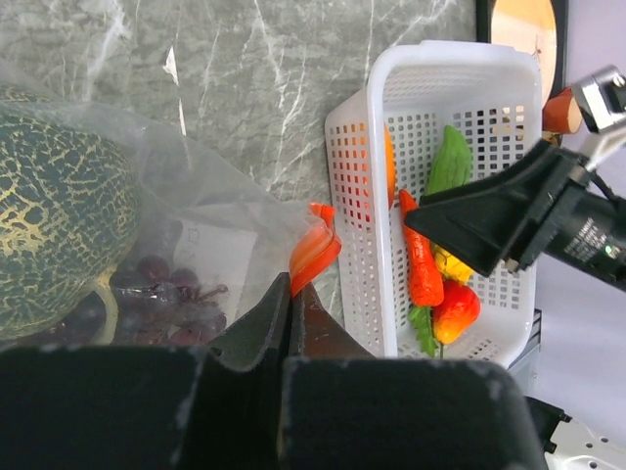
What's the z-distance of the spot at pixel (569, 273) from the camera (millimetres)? Around 703 millimetres.
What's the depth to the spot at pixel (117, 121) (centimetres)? Maybe 26 centimetres.
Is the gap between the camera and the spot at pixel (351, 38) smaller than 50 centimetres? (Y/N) Y
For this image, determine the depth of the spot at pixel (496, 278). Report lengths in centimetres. Its depth is about 49 centimetres.
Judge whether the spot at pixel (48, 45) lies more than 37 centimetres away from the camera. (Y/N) N
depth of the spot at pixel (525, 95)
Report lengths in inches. Somewhere near 16 inches.
